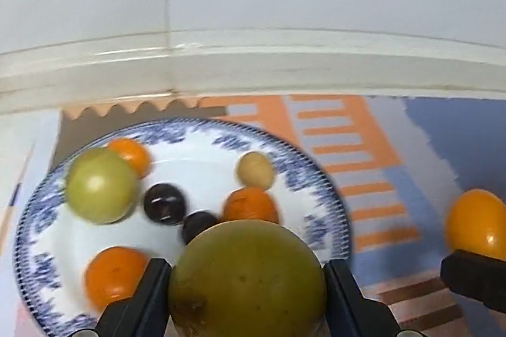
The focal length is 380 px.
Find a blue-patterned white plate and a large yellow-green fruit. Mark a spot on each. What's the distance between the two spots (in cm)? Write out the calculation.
Blue-patterned white plate: pixel (194, 154), depth ≈ 29.7 cm
Large yellow-green fruit: pixel (245, 287), depth ≈ 9.8 cm
Difference across the image ≈ 6.0 cm
Depth difference = 29.7 - 9.8 = 19.9 cm
Distance = sqrt(difference across the image^2 + depth difference^2) = sqrt(6.0^2 + 19.9^2) = 20.8 cm
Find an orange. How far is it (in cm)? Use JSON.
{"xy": [111, 276], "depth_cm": 17.9}
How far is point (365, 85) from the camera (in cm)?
41.0
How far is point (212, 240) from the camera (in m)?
0.108
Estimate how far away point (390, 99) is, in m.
0.386
